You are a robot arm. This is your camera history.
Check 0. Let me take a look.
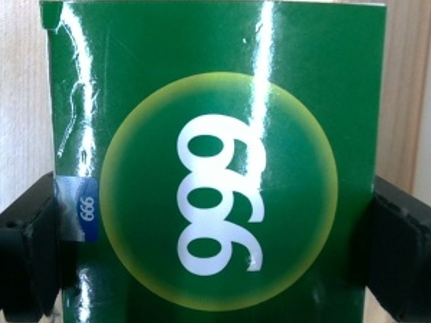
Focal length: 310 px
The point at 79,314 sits 74 millimetres from the camera.
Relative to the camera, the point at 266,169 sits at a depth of 74 millimetres.
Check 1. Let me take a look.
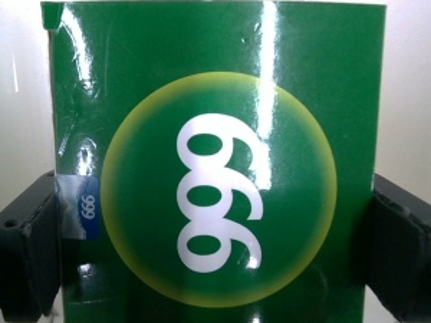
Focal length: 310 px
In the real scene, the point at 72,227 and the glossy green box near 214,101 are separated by 44 millimetres, point to point.
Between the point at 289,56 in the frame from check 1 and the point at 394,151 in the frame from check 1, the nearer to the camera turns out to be the point at 289,56 in the frame from check 1.
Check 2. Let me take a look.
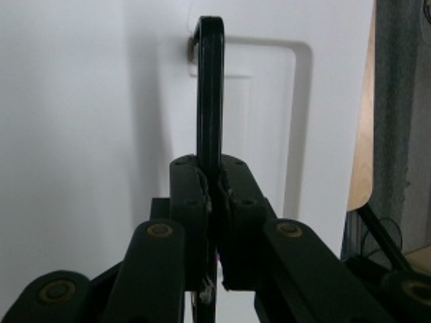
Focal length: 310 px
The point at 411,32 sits 1257 millimetres from the camera.
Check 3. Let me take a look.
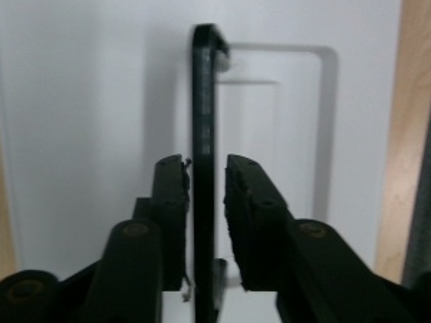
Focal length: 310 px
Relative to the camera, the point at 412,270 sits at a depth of 1255 millimetres.
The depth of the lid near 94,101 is 248 millimetres.
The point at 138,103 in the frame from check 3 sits 260 millimetres from the camera.
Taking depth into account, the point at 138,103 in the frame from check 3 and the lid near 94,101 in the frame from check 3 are 37 millimetres apart.
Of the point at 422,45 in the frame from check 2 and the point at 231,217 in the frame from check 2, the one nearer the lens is the point at 231,217 in the frame from check 2.
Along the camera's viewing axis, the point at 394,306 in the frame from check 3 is 53 millimetres out.
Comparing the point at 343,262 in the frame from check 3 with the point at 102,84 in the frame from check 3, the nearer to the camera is the point at 343,262 in the frame from check 3.
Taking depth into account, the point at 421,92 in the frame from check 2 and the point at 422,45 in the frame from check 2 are 182 millimetres apart.
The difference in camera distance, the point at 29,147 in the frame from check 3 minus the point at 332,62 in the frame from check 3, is -75 millimetres.
